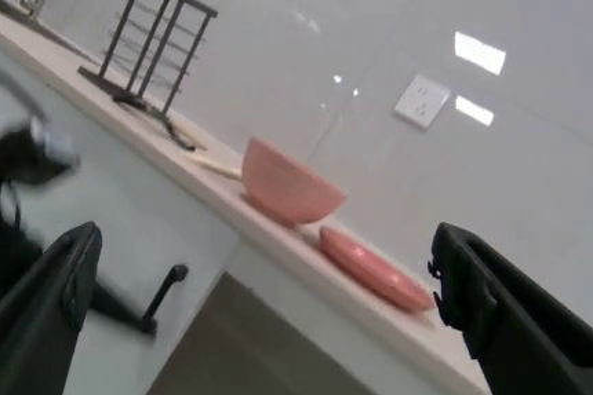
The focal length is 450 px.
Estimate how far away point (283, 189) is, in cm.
52.3
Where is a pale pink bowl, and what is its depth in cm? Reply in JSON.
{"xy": [334, 247], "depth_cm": 52.2}
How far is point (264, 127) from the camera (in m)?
1.15
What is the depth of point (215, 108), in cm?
121.9
